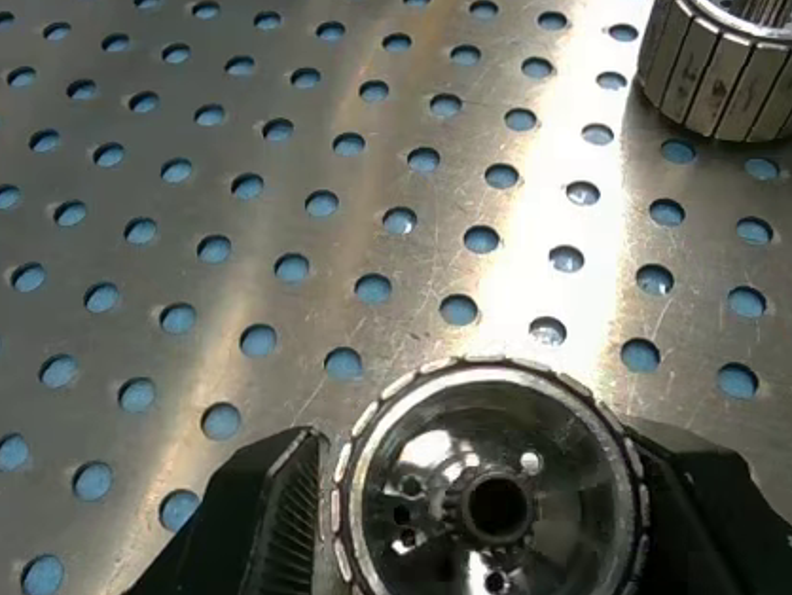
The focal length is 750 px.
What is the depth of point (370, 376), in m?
0.13
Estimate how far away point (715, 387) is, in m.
0.12
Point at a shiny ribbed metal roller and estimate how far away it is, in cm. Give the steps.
Pixel: (487, 518)
Edges: (334, 519), (647, 519)
Size in the image = 647 − 334 = 313 px
Real size ≈ 3.9 cm
Distance from the camera = focal length × real size / size in the image = 750 × 3.9 / 313 = 9.3 cm
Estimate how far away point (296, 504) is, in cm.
9.8
